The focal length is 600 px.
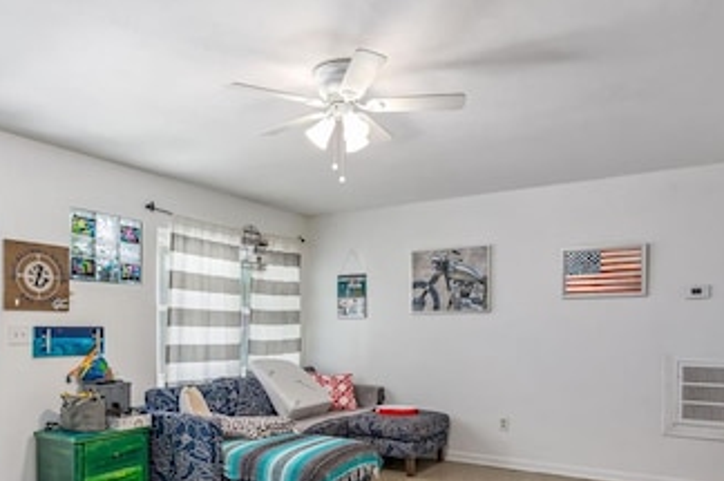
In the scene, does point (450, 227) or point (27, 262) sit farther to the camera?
point (450, 227)

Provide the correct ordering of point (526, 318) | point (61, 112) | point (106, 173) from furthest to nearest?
1. point (526, 318)
2. point (106, 173)
3. point (61, 112)

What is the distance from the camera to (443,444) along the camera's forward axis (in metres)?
5.28

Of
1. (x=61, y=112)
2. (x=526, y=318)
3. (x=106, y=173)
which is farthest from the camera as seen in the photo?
(x=526, y=318)

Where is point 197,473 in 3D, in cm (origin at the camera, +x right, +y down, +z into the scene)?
(-107, 152, 364)

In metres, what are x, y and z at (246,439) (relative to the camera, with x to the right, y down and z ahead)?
(-0.80, 1.39, 3.94)

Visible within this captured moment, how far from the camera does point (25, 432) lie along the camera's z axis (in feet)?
11.5

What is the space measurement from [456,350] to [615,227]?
66.2 inches

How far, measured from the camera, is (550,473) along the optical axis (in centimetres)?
497

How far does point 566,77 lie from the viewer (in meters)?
3.16

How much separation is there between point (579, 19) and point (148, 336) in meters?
3.48

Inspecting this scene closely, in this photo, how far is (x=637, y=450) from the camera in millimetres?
4706

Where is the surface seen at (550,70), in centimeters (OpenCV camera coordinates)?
(88, -77, 307)

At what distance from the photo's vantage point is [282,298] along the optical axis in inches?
236

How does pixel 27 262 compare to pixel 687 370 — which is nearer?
pixel 27 262

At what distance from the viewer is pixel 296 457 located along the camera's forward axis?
11.4 feet

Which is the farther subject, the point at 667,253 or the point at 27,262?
the point at 667,253

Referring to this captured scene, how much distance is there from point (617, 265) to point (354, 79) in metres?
3.26

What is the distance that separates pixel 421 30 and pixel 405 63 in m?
0.31

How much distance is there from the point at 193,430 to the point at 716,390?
12.6 ft

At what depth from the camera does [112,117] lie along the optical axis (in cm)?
349

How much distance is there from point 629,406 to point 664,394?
0.88 feet

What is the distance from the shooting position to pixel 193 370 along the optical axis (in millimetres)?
4835
